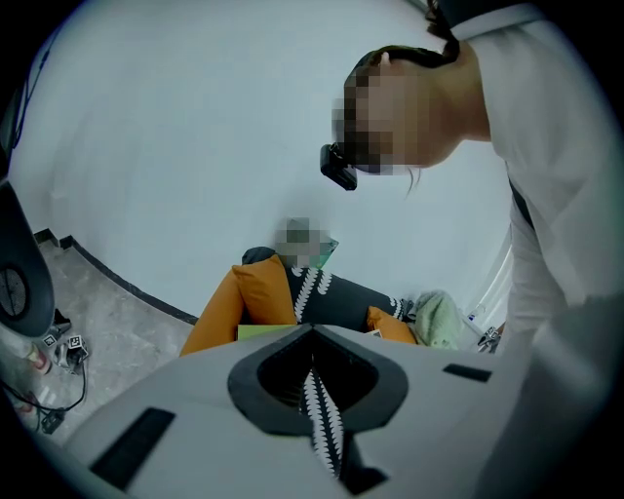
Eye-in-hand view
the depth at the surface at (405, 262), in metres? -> Approximately 0.696 metres.
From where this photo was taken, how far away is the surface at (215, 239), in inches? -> It's 20.5 inches away.
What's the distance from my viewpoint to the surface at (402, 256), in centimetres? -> It's about 67.8 centimetres away.
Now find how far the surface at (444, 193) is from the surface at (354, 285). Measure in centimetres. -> The distance is about 68.1 centimetres.
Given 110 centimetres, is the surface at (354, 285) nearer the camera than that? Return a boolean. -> true
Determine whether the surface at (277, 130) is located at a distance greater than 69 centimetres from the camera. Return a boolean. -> false
